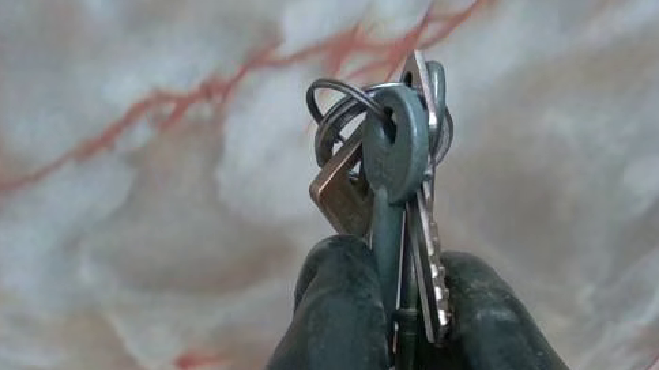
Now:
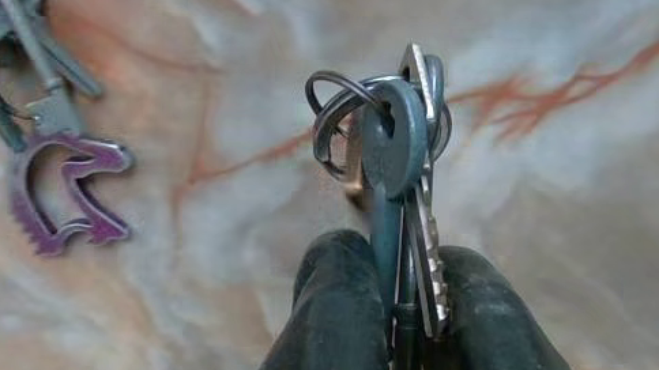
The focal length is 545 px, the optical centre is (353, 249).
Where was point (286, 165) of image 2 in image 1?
[108, 160]
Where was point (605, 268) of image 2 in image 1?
[488, 223]
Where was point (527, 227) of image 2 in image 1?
hidden
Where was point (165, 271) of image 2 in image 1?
out of view
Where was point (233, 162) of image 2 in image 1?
[38, 165]
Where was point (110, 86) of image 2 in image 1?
out of view
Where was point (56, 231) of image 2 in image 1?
out of view
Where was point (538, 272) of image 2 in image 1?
hidden
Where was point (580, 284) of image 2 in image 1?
[466, 244]
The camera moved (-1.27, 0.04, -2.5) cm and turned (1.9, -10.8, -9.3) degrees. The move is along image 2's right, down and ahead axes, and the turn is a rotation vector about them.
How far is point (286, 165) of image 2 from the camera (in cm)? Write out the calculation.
Match in image 1: (108, 160)
Lens distortion: small
With the camera's turn undone = (108, 160) rotated by (-1.9, 10.8, 9.3) degrees = (238, 155)
Disparity in x = 238 − 286 = -48 px
Pixels from centre = 238 − 353 = -115 px
Depth = (focal length × move right − pixels from centre × move ahead) / disparity = (545 × (-1.27) − (-115) × (-2.5)) / (-48) = (-692.15 − 287.5) / (-48) = -979.65 / (-48) = 20.4 cm
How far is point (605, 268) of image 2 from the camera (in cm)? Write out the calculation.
Match in image 1: (488, 223)
Lens distortion: small
With the camera's turn undone = (488, 223) rotated by (-1.9, 10.8, 9.3) degrees = (604, 272)
Disparity in y = 272 − 268 = 4 px, too small to triangulate
Estimated depth ≈ 23.0 cm
